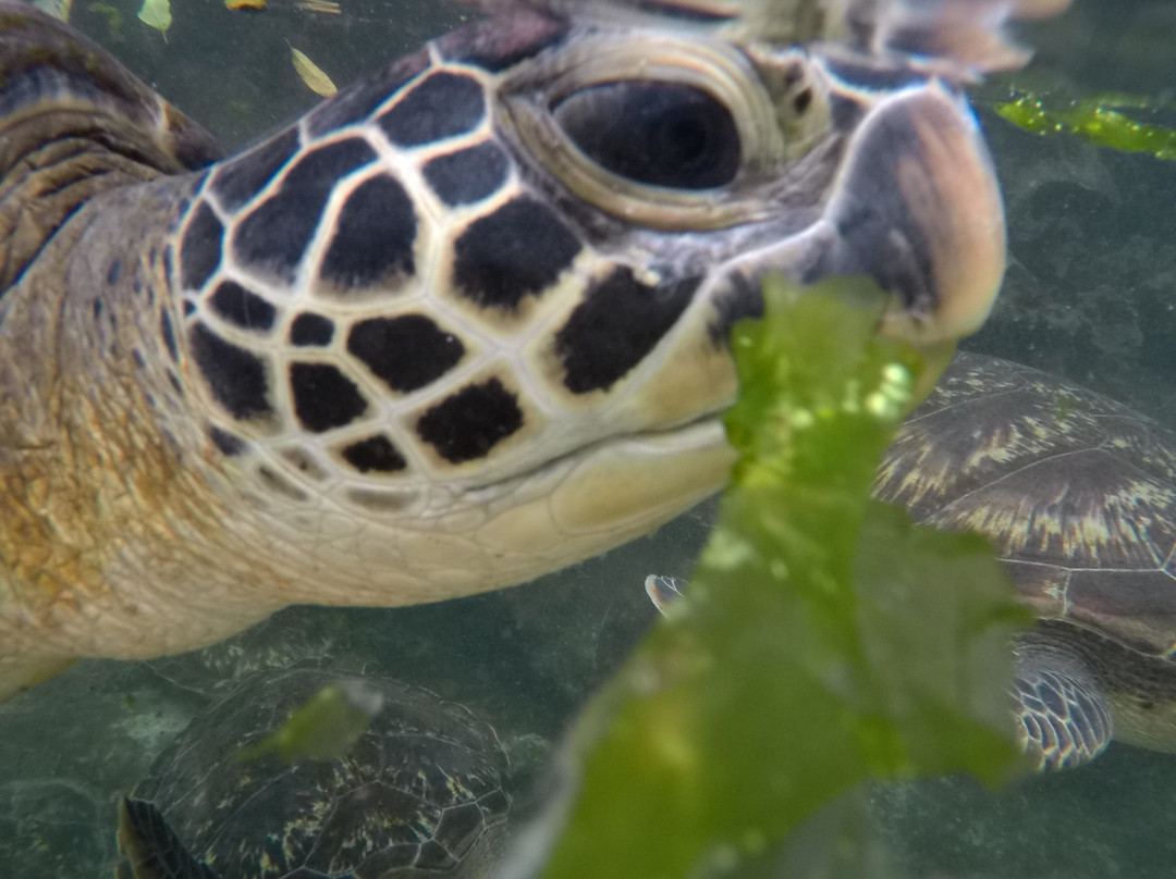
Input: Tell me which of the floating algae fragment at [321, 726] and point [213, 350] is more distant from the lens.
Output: floating algae fragment at [321, 726]
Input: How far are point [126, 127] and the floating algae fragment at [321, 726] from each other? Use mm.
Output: 173
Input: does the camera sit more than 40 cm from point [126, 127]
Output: no
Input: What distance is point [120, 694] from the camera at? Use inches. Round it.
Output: 13
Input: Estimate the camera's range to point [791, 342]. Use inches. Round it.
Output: 5
